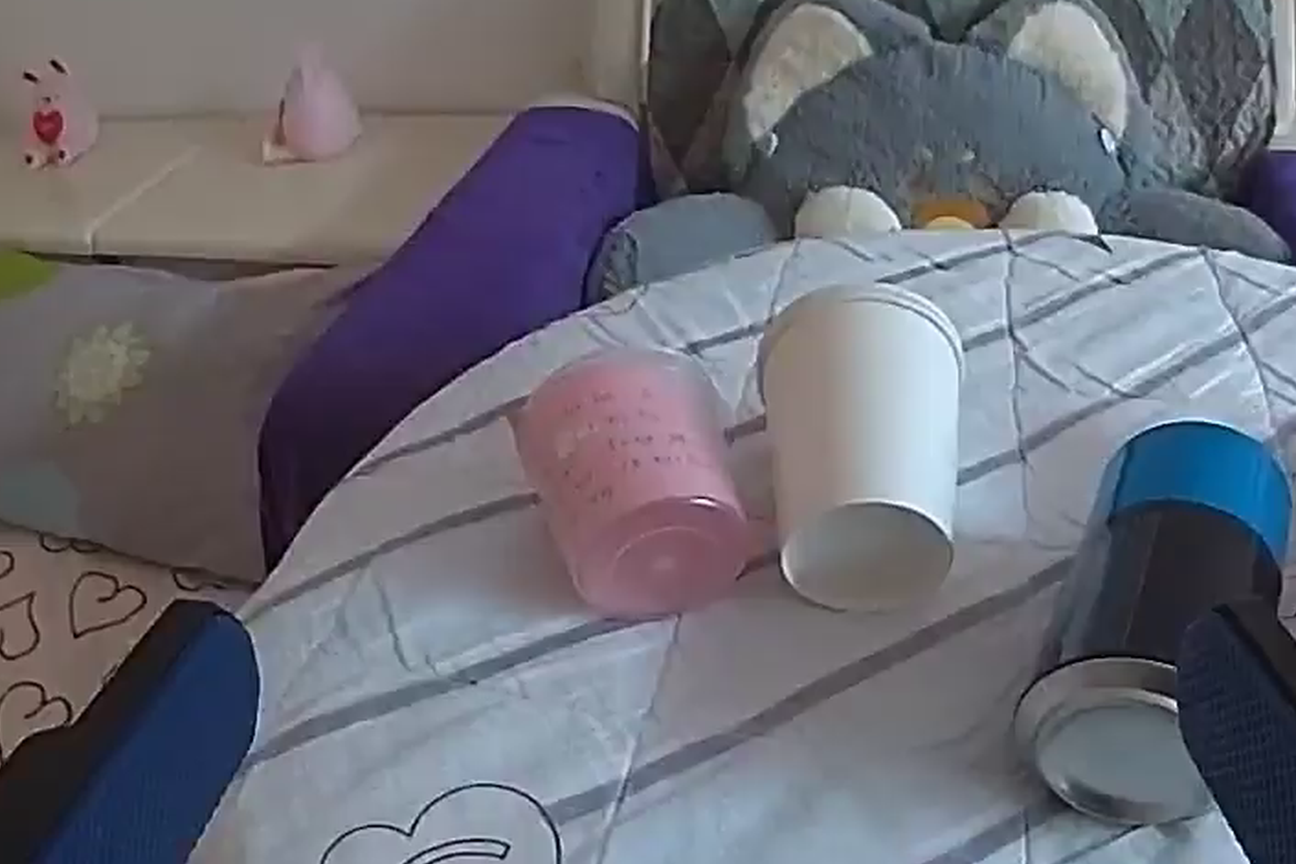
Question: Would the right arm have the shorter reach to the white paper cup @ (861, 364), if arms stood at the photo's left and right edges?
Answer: yes

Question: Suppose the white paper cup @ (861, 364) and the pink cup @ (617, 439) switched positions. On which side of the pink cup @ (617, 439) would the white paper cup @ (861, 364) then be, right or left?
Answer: left

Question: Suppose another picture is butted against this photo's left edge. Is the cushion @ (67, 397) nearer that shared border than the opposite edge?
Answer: yes

